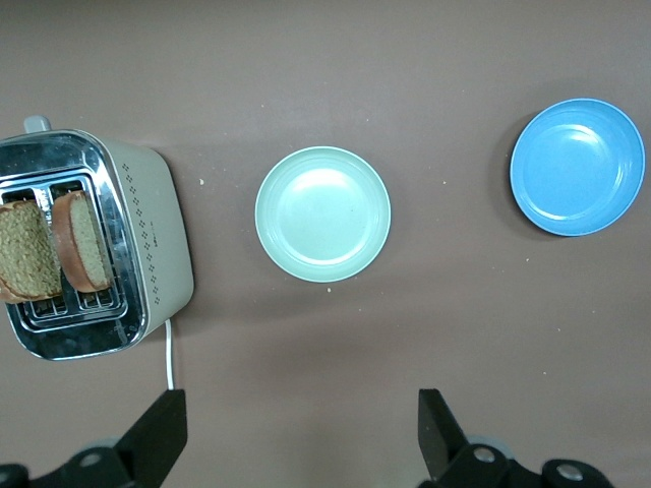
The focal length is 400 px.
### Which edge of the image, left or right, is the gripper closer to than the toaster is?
right

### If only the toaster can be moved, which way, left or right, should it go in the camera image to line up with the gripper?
right

